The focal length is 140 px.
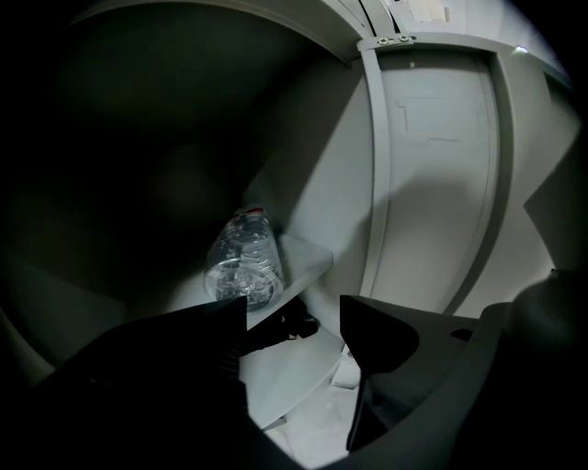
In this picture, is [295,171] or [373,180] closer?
[373,180]

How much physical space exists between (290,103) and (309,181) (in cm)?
10.5

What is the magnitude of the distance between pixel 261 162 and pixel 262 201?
7.6cm

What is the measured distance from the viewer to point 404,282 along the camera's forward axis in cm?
10.5

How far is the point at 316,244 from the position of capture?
0.187 metres

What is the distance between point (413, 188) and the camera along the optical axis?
0.079m

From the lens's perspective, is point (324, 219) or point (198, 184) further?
point (198, 184)

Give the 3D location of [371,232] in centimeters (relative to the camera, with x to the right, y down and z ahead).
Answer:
(6.3, 0.0, 10.5)

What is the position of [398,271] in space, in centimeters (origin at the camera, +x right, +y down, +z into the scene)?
(9.5, 3.6, 10.7)

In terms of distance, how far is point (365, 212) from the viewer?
0.394ft

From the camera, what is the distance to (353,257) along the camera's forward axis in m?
0.147

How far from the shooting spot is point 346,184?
0.411 ft

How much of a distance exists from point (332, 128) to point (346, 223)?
97 mm

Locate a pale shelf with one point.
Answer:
(294, 276)

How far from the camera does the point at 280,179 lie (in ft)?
0.662

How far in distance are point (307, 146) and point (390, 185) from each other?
10.2 cm

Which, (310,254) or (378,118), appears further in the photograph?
(310,254)

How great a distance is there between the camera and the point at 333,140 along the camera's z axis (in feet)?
0.388

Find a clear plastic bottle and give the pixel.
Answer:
[245,262]
